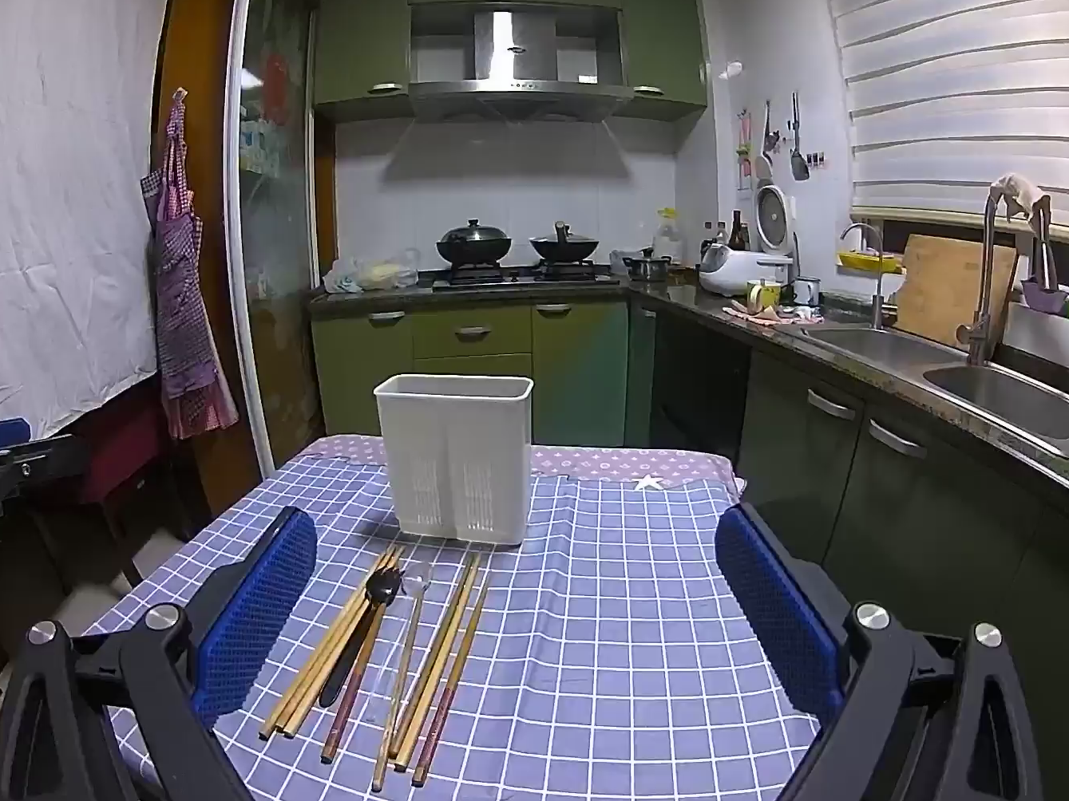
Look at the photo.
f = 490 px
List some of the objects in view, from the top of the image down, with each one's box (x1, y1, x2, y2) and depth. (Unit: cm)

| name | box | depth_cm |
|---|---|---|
| stainless steel range hood | [409, 6, 634, 122] | 185.6 |
| white kitchen appliance | [699, 180, 796, 295] | 156.5 |
| black wok | [436, 219, 511, 267] | 198.0 |
| black wok | [530, 221, 598, 263] | 202.9 |
| stainless steel sink | [802, 326, 960, 369] | 85.7 |
| wooden chopstick | [395, 556, 478, 772] | 30.1 |
| black spoon | [318, 567, 402, 708] | 40.2 |

